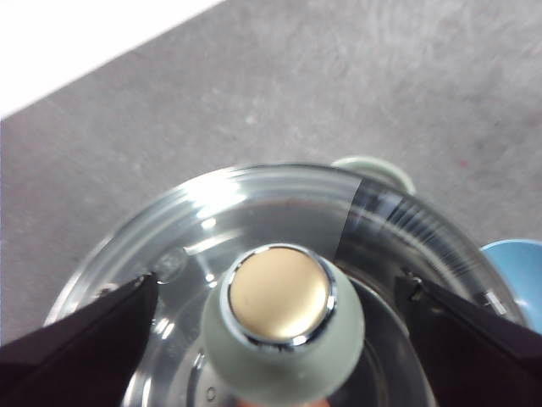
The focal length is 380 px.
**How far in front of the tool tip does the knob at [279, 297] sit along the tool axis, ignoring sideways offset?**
approx. 1.2 centimeters

